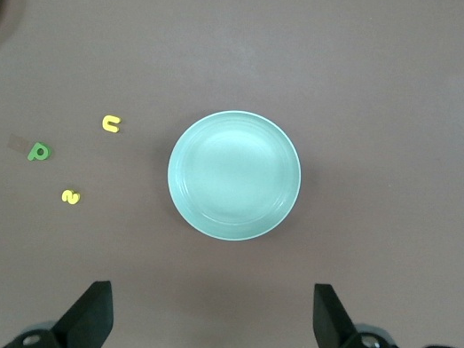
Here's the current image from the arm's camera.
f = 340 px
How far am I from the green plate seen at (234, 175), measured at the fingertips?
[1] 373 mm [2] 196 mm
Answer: 1
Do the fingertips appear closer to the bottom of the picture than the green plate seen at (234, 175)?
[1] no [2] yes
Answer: 2
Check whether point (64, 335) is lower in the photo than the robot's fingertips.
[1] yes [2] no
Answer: 1
